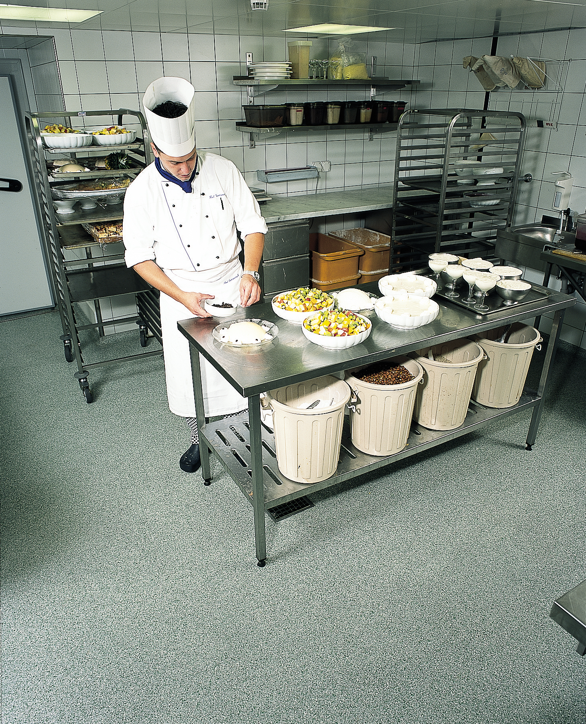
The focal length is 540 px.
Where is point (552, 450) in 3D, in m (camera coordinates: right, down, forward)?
(1.50, 0.51, 3.10)

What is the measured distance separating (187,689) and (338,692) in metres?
0.52

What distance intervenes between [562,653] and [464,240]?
9.85 ft

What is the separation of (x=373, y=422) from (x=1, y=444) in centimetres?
224

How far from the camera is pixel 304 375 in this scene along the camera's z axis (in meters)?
2.01

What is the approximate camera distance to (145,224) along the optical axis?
8.19 feet

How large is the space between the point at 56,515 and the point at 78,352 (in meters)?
1.27

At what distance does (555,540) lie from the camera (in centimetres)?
247

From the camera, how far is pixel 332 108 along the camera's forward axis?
4.48 m

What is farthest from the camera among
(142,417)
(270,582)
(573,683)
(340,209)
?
(340,209)

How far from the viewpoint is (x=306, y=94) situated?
474 cm

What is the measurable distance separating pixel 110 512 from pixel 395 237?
312cm

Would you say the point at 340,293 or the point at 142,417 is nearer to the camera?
the point at 340,293

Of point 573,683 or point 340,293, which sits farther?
point 340,293

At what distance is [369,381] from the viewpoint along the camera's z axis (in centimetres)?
243

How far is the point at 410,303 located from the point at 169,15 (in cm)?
207

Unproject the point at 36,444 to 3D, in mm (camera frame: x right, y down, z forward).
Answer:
(-1516, 486, 3180)

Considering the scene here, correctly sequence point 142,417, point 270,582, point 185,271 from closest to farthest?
point 270,582, point 185,271, point 142,417

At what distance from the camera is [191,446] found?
9.84ft

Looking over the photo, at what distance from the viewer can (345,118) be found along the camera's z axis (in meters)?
4.60

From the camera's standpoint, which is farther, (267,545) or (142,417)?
(142,417)

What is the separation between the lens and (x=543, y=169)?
4.12 metres

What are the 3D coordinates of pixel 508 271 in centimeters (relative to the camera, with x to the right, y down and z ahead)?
(111, -46, 276)
